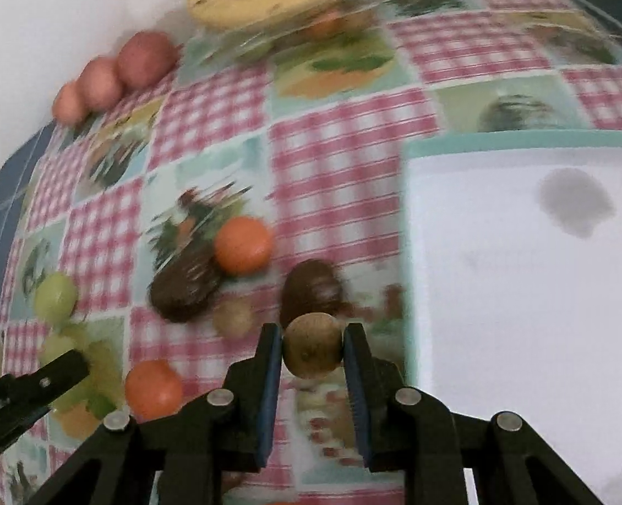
Work out which of the kiwi near (314, 345) and the orange near (243, 244) is closer to the camera. Answer in a sentence.
Of the kiwi near (314, 345) and the orange near (243, 244), the lower depth value goes to the kiwi.
Work out which of the surface at (54, 346) and the surface at (98, 179) is closer to the camera. Answer in a sentence.
Of the surface at (54, 346) and the surface at (98, 179), the lower depth value goes to the surface at (54, 346).
Work out which of the surface at (113, 106) and the surface at (244, 348) is closer to the camera. Answer in a sentence.
Of the surface at (113, 106) and the surface at (244, 348), the lower depth value goes to the surface at (244, 348).
Work out which of the surface at (286, 248) and the surface at (158, 181) is closer to the camera. Answer in a sentence.
Of the surface at (286, 248) and the surface at (158, 181), the lower depth value goes to the surface at (286, 248).
How far is the orange near (243, 244) to the kiwi near (314, 345), in millimeters? Answer in a sentence.
The distance of the orange near (243, 244) from the kiwi near (314, 345) is about 90 mm.
I'd like to know the distance between the surface at (54, 346) and the surface at (158, 181). In millimeters, please. Answer in a sentence.
Taking depth into account, the surface at (54, 346) and the surface at (158, 181) are 178 mm apart.
The surface at (91, 178) and the surface at (286, 248): distance, in millimeters? Answer in a sentence.
The distance of the surface at (91, 178) from the surface at (286, 248) is about 261 mm.
